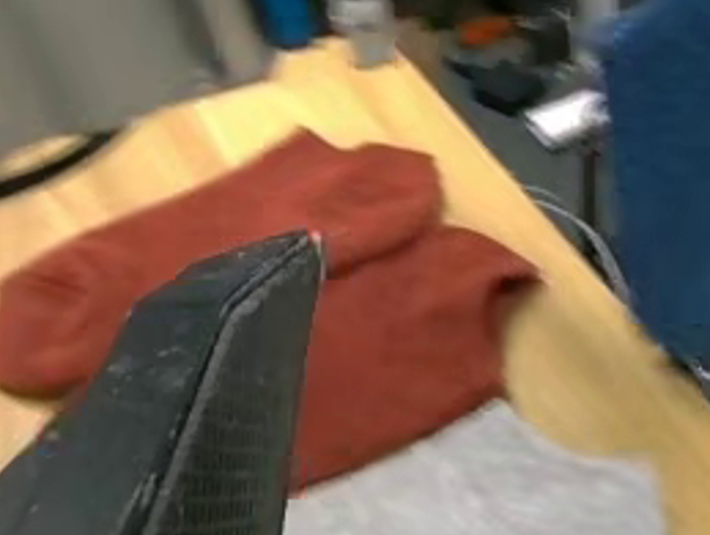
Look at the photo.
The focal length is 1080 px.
Under 20 cm from the camera, the surface at (259,264)? Reply YES or NO. Answer: YES
Under 20 cm from the camera, the surface at (450,242)? Reply YES or NO. Answer: NO
Under 90 cm from the camera, the surface at (505,393)? Reply YES or NO. Answer: YES
